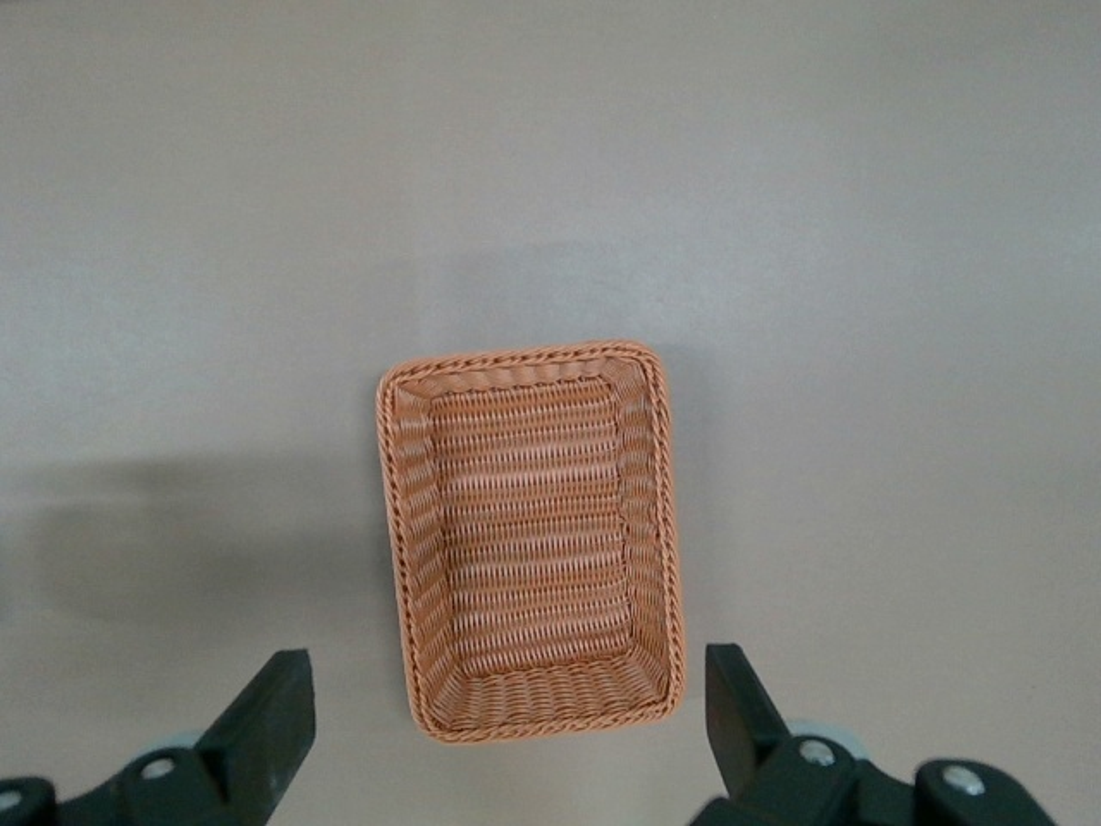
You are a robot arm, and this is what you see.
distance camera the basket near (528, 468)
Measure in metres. 0.624 m
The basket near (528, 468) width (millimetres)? 244 mm
